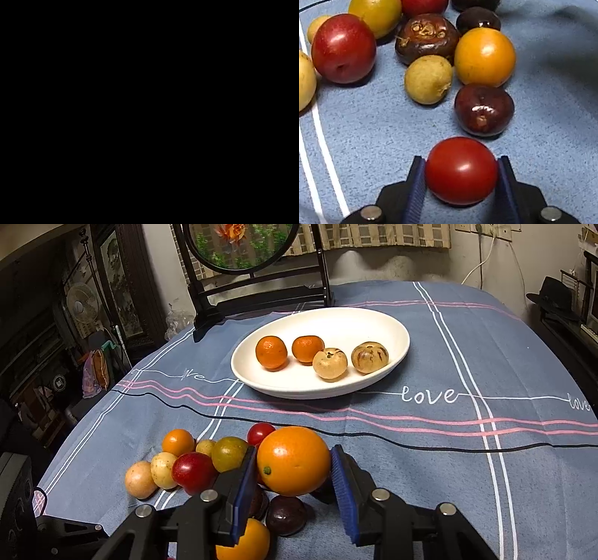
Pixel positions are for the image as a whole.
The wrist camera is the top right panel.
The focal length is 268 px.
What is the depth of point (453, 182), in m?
0.107
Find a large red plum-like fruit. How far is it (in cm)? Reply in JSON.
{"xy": [344, 48], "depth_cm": 13.7}
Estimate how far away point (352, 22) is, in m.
0.142
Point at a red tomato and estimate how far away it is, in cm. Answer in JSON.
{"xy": [461, 170], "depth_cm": 10.7}
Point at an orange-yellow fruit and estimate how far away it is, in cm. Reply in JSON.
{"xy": [485, 57], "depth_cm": 14.6}
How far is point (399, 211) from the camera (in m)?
0.080
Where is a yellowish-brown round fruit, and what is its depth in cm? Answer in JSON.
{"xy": [428, 79], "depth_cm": 14.4}
